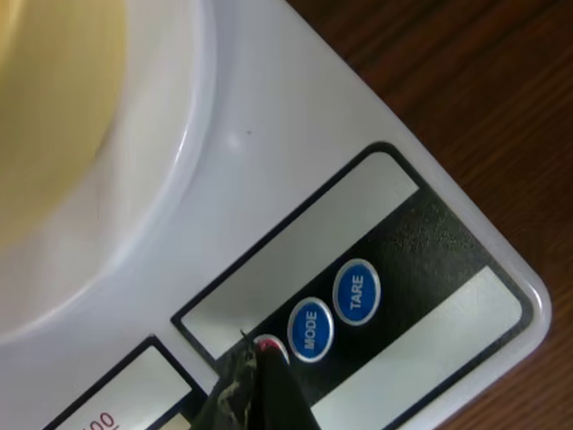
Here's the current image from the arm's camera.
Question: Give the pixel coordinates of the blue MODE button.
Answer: [309, 327]

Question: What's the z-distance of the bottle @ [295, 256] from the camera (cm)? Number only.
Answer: Not visible

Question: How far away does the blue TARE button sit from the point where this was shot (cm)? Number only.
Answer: 10.4

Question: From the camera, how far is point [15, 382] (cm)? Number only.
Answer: 11.0

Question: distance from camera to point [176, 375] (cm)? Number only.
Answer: 10.7

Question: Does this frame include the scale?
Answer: Yes

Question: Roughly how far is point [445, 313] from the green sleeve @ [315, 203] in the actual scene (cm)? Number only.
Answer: Not in the image

